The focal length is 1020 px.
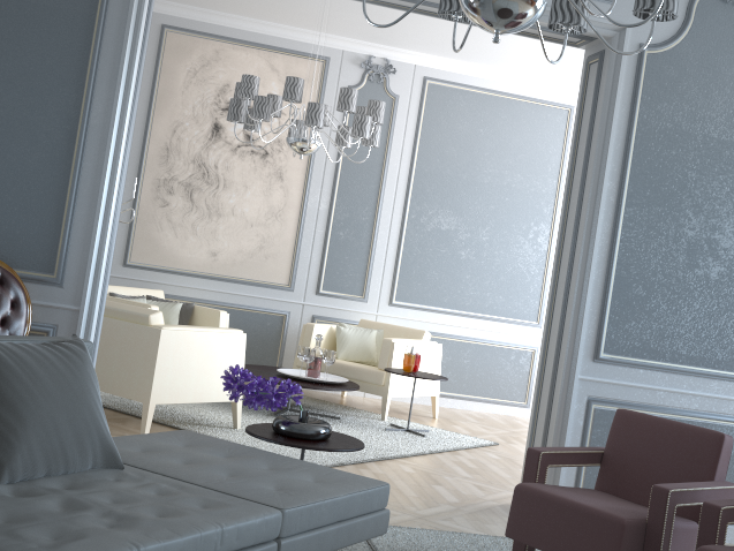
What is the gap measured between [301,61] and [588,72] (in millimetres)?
3577

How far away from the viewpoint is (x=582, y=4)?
2.83 metres

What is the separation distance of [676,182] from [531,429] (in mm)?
1314

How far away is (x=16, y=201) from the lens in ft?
13.3

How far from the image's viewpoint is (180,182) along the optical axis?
774cm

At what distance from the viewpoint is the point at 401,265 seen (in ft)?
26.6

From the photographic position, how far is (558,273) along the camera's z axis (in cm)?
474

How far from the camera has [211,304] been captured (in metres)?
7.81

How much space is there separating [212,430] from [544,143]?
405cm

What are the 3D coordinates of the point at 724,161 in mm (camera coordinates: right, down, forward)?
(1640, -521, 4632)

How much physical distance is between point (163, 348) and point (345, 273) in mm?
2977

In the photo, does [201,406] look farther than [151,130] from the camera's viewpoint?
No

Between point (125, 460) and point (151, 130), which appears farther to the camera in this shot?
point (151, 130)

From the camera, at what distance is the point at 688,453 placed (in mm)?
3504

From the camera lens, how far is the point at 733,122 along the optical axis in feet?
15.2

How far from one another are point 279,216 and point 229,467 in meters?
5.03

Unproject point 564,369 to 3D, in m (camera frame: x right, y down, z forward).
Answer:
(0.88, 0.42, 4.53)

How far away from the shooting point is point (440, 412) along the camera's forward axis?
310 inches

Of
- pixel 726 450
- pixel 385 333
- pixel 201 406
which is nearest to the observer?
pixel 726 450

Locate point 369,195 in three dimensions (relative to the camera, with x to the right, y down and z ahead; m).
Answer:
(0.02, -0.63, 8.02)

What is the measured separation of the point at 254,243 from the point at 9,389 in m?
5.43

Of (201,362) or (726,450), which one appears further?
(201,362)

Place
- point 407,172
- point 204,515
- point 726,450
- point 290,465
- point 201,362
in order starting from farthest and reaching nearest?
point 407,172, point 201,362, point 726,450, point 290,465, point 204,515
